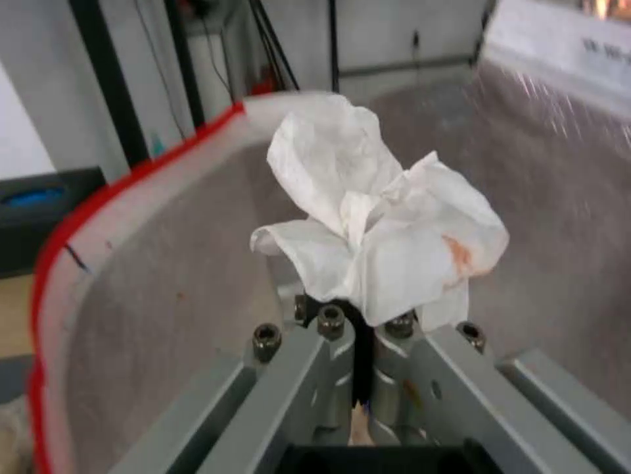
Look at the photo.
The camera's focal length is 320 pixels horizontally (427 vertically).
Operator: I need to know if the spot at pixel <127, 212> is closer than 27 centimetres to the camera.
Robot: yes
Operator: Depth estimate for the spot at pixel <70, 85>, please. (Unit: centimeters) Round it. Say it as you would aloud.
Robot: seventy-two centimetres
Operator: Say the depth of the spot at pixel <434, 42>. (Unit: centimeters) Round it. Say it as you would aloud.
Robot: two hundred seventy-four centimetres
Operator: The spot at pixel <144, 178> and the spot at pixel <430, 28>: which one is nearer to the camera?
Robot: the spot at pixel <144, 178>
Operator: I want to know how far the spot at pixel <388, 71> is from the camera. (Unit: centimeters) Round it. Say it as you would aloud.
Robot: two hundred seventy-eight centimetres
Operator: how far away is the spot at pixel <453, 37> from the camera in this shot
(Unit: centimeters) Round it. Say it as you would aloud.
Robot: two hundred seventy-four centimetres
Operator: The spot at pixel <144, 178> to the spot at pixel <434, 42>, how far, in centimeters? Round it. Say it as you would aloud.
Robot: three hundred three centimetres
